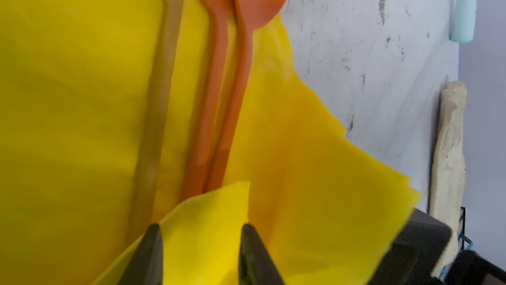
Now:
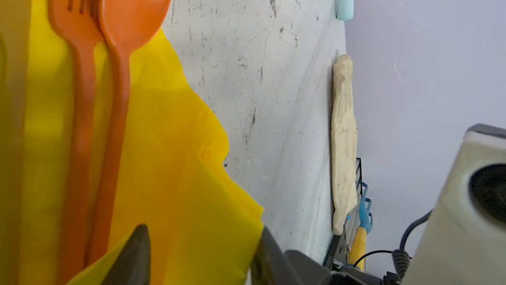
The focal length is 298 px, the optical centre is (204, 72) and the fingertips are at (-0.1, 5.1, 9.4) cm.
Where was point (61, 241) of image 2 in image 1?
[184, 181]
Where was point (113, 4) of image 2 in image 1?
out of view
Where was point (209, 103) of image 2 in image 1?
[315, 92]
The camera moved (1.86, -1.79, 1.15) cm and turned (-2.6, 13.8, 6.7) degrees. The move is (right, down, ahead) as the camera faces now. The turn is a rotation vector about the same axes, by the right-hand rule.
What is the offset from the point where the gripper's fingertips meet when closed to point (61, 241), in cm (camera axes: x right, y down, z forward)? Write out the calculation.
Match in image 1: (184, 181)
Lens distortion: small
Corrected for the turn = (184, 181) rotated by (2.6, -13.8, -6.7) degrees = (123, 176)
Shift in y = 176 - 241 = -65 px
Pixels from centre = 176 - 72 = 104 px
Depth = (focal length * move down - pixels from centre * move ahead) / shift = (298 * (-1.79) - 104 * 1.15) / (-65) = (-533.42 - 119.6) / (-65) = -653.02 / (-65) = 10.0 cm
Right of the camera ≈ -4.8 cm
Down from the camera ≈ 5.3 cm
From the fingertips = (right, down, depth) - fingertips = (-4.8, 5.3, 10.0) - (-0.1, 5.1, 9.4) = (-4.7, 0.2, 0.6) cm
Would closing now pinch that exact spot? maybe
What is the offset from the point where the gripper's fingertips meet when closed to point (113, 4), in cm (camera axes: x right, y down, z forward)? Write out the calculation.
Match in image 1: out of view, so can't triangulate
Estimated depth ≈ 11.7 cm
Right of the camera ≈ -3.6 cm
Down from the camera ≈ -2.5 cm
From the fingertips = (right, down, depth) - fingertips = (-3.6, -2.5, 11.7) - (-0.1, 5.1, 9.4) = (-3.5, -7.6, 2.3) cm
Would closing now pinch that exact spot? no
